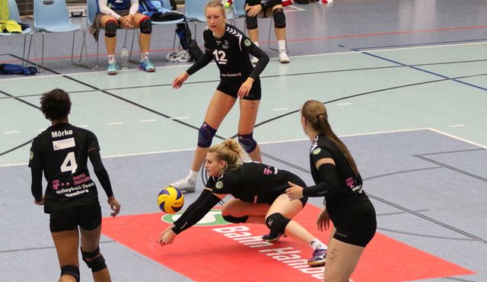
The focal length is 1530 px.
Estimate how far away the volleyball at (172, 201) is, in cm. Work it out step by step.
Edge pixels: (170, 185), (170, 214)
Actual span ≈ 24.4 cm
Apparent span = 214 − 185 = 29 px
Distance from the camera = focal length × actual span / apparent span = 1530 × 24.4 / 29 = 1287.3 cm
